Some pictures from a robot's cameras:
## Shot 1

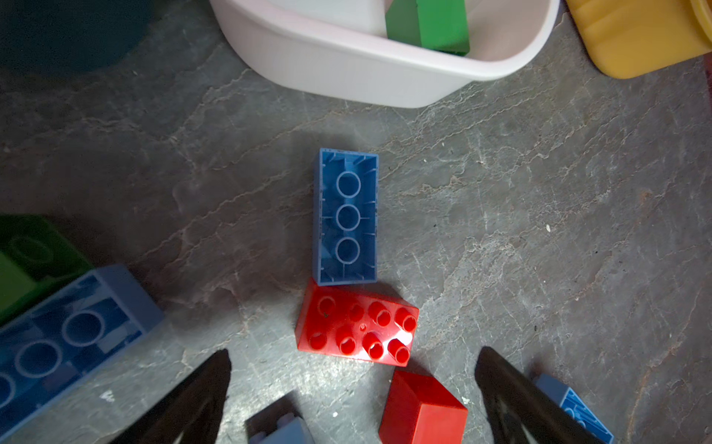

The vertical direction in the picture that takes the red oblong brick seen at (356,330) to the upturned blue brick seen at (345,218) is up.
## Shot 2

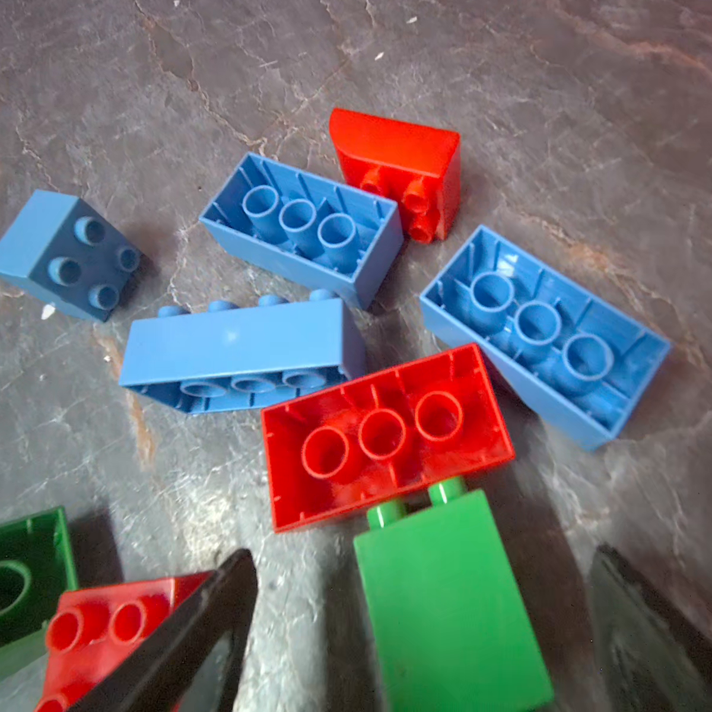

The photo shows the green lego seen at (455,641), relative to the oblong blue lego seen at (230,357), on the right.
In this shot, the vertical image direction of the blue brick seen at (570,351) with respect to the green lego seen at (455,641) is up.
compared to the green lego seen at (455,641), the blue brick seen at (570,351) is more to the right in this shot.
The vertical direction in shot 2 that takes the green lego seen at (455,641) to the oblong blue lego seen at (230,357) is up.
